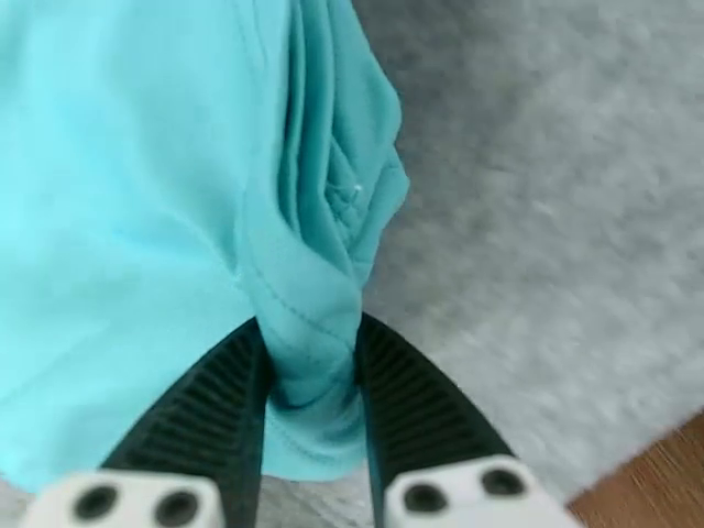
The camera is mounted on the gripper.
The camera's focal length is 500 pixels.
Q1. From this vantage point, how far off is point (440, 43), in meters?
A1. 0.146 m

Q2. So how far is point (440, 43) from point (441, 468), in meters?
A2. 0.117 m

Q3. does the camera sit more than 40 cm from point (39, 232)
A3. No

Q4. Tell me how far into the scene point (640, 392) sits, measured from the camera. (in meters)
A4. 0.183 m

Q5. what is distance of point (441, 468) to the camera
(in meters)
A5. 0.081 m

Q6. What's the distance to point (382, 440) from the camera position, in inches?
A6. 3.5 in

